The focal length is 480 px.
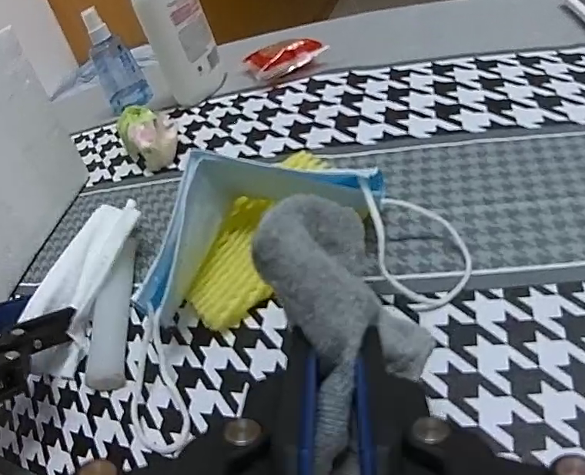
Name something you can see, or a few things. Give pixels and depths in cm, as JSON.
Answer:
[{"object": "grey sock", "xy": [324, 279], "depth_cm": 11.1}]

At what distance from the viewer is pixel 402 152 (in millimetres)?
283

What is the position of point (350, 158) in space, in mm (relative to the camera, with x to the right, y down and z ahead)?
(37, -50, 296)

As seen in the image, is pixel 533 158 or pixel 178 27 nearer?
pixel 533 158

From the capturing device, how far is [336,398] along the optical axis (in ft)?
0.356

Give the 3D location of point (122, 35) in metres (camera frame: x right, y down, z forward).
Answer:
(-0.632, -0.722, 1.530)

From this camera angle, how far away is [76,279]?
0.269 metres

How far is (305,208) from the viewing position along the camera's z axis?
0.388ft

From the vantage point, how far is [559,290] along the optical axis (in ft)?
0.587

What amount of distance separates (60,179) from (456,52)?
356 mm

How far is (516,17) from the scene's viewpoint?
39.0 centimetres

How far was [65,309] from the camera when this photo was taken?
0.256 meters

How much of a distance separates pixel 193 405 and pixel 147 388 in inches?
1.18

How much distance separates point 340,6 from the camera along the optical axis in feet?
9.782

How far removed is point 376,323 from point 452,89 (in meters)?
0.261

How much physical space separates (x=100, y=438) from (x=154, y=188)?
7.84 inches

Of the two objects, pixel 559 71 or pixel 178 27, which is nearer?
pixel 559 71

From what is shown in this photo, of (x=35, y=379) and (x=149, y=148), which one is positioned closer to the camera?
(x=35, y=379)
